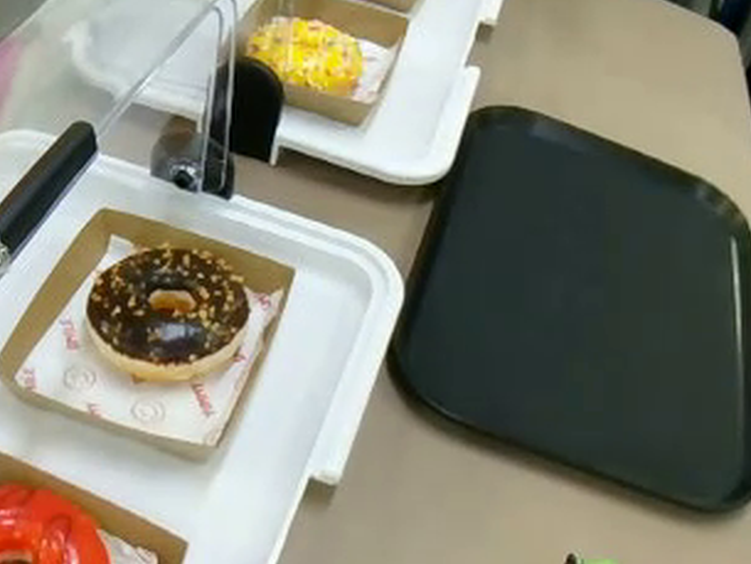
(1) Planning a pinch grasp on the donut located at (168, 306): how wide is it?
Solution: approximately 0.092 m
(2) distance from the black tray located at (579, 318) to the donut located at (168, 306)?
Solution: approximately 0.287 m
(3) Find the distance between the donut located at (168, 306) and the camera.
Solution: approximately 0.513 m
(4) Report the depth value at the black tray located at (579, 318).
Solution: approximately 0.592 m
